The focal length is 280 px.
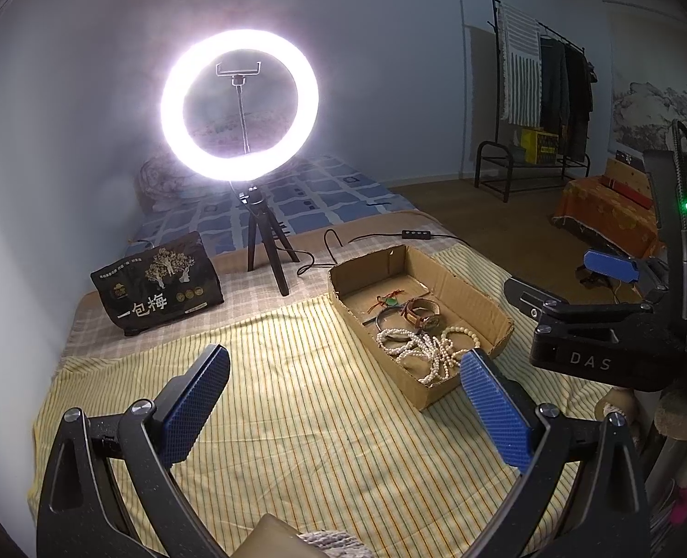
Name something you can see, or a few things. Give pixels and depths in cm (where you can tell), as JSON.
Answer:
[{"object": "yellow striped cloth", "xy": [295, 415], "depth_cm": 32.3}, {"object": "black snack bag", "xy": [157, 284], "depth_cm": 43.8}, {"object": "brown-strap watch", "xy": [427, 312]}, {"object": "shallow cardboard box", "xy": [493, 311], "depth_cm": 36.8}, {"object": "green pendant", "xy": [390, 300], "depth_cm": 47.0}, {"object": "tripod", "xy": [240, 107], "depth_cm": 37.2}]

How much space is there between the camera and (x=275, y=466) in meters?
0.266

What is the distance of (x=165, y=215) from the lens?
40.15 inches

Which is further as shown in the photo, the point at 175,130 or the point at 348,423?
the point at 175,130

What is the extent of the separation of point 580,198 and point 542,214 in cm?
36.5

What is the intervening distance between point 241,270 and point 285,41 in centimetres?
47.2

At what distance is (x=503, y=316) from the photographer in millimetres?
348

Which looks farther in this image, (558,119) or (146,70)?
(558,119)

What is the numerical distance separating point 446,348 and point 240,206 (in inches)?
34.91

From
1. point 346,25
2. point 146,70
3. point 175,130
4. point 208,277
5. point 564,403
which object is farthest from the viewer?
point 346,25

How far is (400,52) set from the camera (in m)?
1.429

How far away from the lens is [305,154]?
1654 mm

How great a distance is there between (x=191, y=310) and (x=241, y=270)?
0.521 ft

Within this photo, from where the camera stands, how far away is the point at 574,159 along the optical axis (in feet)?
5.886

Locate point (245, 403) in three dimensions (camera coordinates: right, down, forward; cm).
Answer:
(-13.0, 16.6, 33.7)

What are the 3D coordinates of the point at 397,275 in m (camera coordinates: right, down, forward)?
(0.101, -0.006, 0.532)

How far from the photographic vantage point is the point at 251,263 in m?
0.593

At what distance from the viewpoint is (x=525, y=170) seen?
2.057 m
